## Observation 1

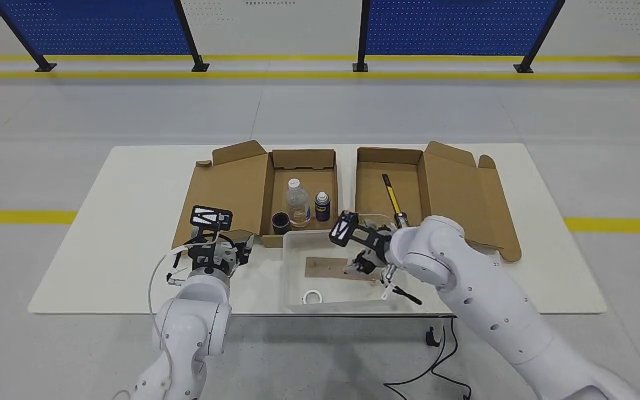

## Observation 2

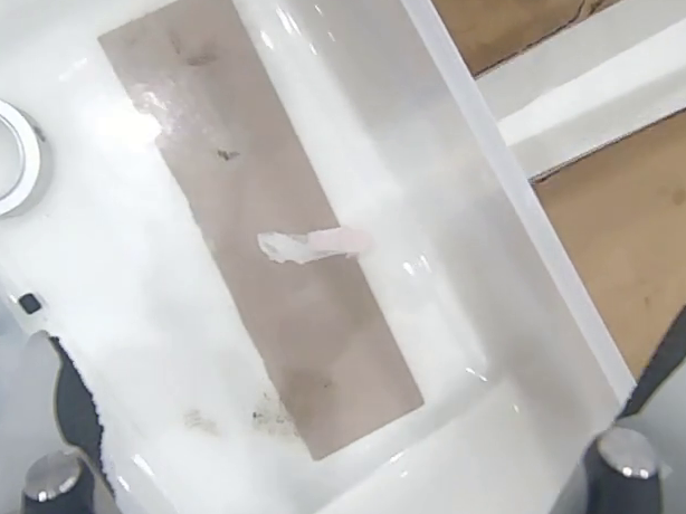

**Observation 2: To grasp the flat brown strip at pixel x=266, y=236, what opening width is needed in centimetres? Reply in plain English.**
Side to side, the width of the flat brown strip at pixel x=266, y=236 is about 5.7 centimetres.

